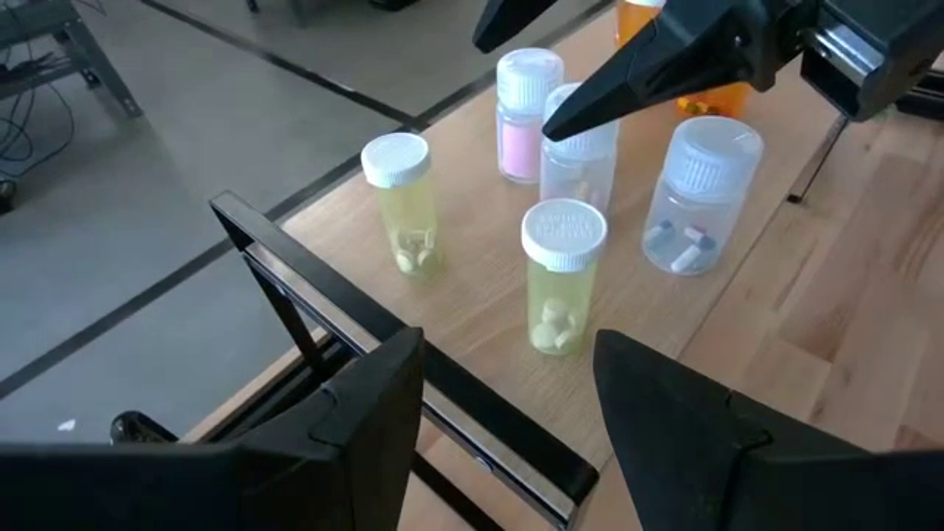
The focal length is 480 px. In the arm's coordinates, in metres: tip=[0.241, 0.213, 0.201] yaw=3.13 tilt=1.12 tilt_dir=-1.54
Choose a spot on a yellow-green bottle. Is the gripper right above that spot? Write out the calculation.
Yellow-green bottle: pixel (394, 155)
Spot straight below the gripper: (522, 427)
Offset right in the image: about -0.043 m
Offset up in the image: about 0.099 m
Image right, in the arm's axes = (cos(yaw), sin(yaw)) = (cos(3.13), sin(3.13)) = (-1.000, 0.012)
Image up, in the arm's axes = (-sin(yaw), cos(yaw)) = (-0.012, -1.000)
Move = offset right * image right + offset up * image up = -0.043 * (-1.000, 0.012) + 0.099 * (-0.012, -1.000) = (0.042, -0.100) m
New position = tip + move = (0.241, 0.213) + (0.042, -0.100) = (0.283, 0.113) m
Length of the move = sqrt(0.042^2 + (-0.100)^2) = 0.108 m
Lined up (within 0.02 m)? 0.108 >= 0.02, so no
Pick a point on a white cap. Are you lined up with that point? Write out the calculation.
White cap: pixel (562, 223)
Spot straight below the gripper: (522, 427)
Offset right in the image: about 0.016 m
Offset up in the image: about 0.054 m
Image right, in the arm's axes = (cos(yaw), sin(yaw)) = (cos(3.13), sin(3.13)) = (-1.000, 0.012)
Image up, in the arm's axes = (-sin(yaw), cos(yaw)) = (-0.012, -1.000)
Move = offset right * image right + offset up * image up = 0.016 * (-1.000, 0.012) + 0.054 * (-0.012, -1.000) = (-0.017, -0.054) m
New position = tip + move = (0.241, 0.213) + (-0.017, -0.054) = (0.224, 0.159) m
Length of the move = sqrt((-0.017)^2 + (-0.054)^2) = 0.057 m
Lined up (within 0.02 m)? 0.057 >= 0.02, so no
